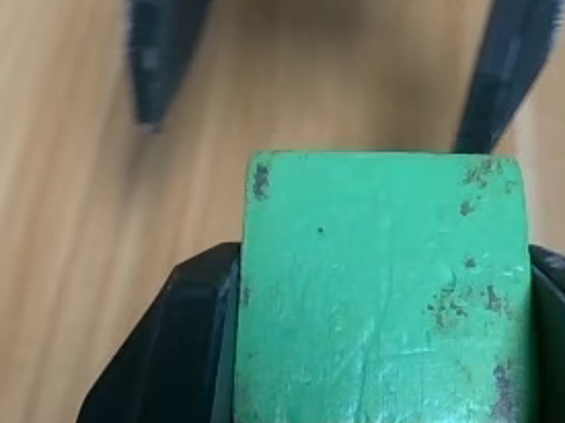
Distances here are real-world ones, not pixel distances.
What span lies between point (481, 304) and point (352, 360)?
1.9cm

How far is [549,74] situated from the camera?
28.6 centimetres

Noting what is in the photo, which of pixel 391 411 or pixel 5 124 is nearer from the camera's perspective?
pixel 391 411

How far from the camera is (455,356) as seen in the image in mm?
105

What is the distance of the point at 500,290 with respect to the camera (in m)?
0.109

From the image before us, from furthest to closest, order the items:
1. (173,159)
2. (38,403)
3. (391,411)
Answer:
(173,159), (38,403), (391,411)

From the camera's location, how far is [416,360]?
0.105 metres

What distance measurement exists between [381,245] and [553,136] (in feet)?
0.592

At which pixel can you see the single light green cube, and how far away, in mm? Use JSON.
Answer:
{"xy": [381, 290], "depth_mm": 109}

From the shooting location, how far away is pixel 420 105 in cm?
27.9

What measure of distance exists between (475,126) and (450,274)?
8.1 cm

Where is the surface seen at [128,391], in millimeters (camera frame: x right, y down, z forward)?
(-17, 20, 91)

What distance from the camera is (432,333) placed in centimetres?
10.6

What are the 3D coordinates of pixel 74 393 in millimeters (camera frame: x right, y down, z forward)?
(-58, 51, 229)

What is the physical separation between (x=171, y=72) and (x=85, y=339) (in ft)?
0.271

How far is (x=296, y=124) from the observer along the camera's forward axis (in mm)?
277

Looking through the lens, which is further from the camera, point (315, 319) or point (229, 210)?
point (229, 210)

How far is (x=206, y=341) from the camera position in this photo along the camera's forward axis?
3.83 inches
